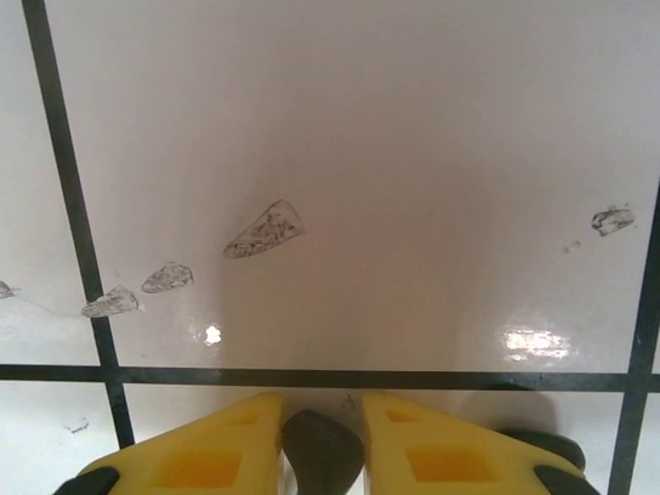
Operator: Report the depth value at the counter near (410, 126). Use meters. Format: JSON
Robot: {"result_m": 0.076}
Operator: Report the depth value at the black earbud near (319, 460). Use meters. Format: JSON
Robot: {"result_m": 0.090}
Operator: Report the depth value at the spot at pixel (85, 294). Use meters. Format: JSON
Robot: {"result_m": 0.090}
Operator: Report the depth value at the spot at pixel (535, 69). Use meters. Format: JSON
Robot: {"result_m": 0.072}
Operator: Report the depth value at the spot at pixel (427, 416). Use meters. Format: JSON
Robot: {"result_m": 0.078}
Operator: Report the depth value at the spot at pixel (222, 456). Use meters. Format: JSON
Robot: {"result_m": 0.070}
